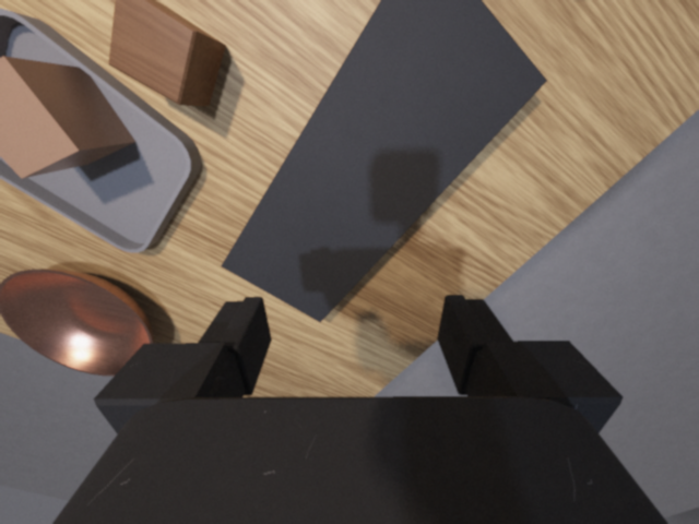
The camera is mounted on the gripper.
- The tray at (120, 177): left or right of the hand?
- Left.
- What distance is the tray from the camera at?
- 8.6in.
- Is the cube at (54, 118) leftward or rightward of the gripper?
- Left.
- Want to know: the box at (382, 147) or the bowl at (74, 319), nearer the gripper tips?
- The box.
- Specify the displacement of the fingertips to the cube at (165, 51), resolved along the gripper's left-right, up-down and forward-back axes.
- 4.1in to the left; 4.0in up; 4.0in forward.
